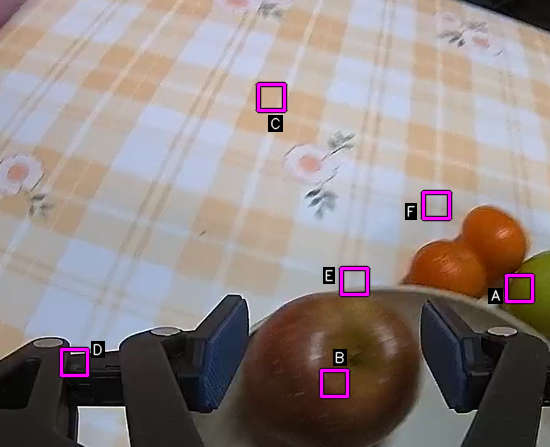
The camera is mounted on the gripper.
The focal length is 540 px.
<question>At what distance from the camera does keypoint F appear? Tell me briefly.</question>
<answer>I'd say 11.9 in.</answer>
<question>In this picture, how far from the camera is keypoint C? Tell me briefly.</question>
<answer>It's roughly 13.3 in from the lens.</answer>
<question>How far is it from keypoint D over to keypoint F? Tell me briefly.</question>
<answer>Somewhere around 9.7 in.</answer>
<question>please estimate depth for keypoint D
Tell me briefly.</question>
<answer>3.8 in from the camera.</answer>
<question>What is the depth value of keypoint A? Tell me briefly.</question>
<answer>It's roughly 9.4 in from the lens.</answer>
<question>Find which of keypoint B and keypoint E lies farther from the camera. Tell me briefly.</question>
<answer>Keypoint E sits farther back.</answer>
